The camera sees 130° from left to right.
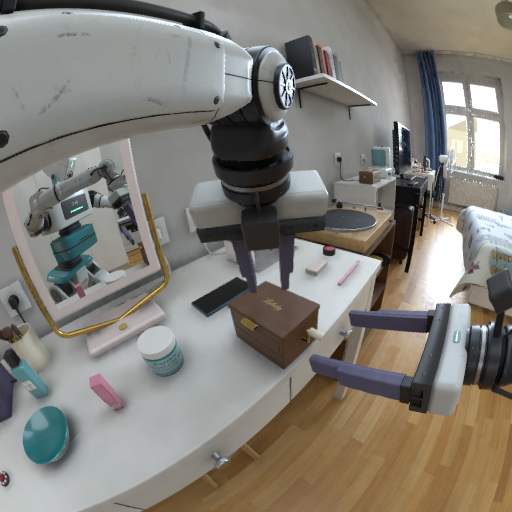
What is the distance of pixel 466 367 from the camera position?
0.403 ft

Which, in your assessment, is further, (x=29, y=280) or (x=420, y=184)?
(x=420, y=184)

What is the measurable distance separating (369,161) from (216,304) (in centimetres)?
190.8

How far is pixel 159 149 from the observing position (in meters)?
0.574

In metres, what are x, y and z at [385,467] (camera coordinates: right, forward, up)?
(0.534, 0.526, -0.872)

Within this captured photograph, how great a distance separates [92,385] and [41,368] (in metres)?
0.276

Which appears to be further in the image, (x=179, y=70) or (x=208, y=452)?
(x=208, y=452)

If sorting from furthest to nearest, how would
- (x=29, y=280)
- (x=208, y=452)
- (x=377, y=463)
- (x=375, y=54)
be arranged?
(x=375, y=54) > (x=377, y=463) > (x=29, y=280) > (x=208, y=452)

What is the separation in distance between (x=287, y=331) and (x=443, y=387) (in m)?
0.214

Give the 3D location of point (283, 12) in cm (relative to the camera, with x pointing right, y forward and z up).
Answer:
(14.3, 67.8, 127.0)

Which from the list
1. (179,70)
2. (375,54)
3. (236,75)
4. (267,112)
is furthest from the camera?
(375,54)

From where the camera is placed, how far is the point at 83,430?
0.209 metres

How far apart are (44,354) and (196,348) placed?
38.7cm

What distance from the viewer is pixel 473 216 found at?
1.592 m

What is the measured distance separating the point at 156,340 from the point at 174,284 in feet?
0.966

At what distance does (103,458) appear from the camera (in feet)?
0.576

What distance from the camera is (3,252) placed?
313 millimetres

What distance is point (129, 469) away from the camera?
0.560ft

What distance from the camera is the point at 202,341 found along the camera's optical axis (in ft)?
1.326

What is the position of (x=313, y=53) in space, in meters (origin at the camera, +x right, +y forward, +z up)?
(0.259, 0.707, 0.912)

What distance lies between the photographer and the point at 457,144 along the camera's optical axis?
6.335 m

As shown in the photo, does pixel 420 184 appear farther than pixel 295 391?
Yes

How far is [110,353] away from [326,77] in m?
1.194
